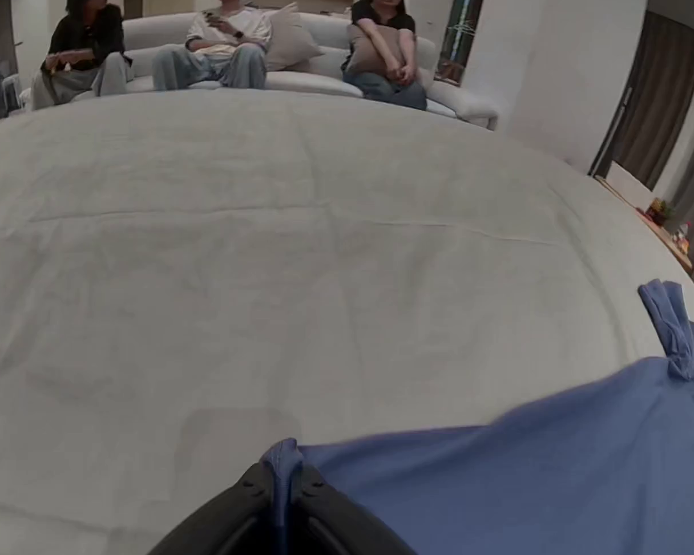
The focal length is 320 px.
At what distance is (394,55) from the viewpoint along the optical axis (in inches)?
55.78

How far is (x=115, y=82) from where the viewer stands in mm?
1142

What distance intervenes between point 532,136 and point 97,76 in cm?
229.8

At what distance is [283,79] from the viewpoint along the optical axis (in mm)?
1370

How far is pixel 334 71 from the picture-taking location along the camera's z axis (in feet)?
5.439

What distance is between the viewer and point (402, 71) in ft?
4.707

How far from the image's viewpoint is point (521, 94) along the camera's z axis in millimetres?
1433

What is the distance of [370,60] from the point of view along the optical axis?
1469mm

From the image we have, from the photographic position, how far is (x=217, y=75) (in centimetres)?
130.6

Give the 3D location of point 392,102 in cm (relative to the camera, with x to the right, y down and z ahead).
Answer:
(24.4, -82.8, 141.2)

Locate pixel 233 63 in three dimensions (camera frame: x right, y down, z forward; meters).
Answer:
(-0.439, -0.967, 1.187)

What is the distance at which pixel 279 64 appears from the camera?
143.5cm

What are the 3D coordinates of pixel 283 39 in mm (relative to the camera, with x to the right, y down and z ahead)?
(-287, -1398, 1557)

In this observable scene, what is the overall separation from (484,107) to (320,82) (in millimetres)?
912
